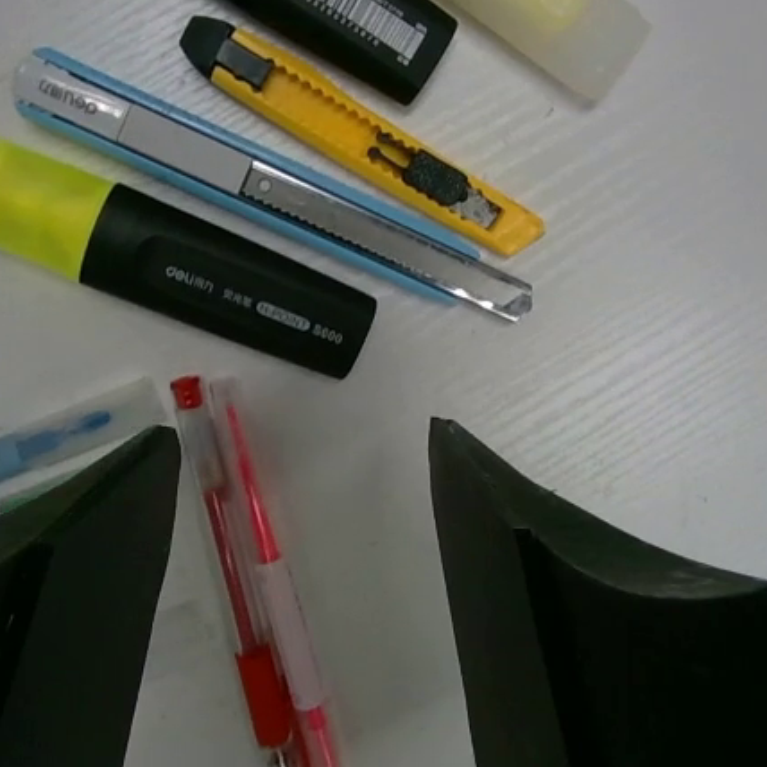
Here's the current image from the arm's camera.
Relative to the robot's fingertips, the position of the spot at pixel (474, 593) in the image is lower.
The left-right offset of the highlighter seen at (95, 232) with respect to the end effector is 5.2 cm to the left.
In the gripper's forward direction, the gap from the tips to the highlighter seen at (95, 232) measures 5.4 cm.
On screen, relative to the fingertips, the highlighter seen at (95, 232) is higher.
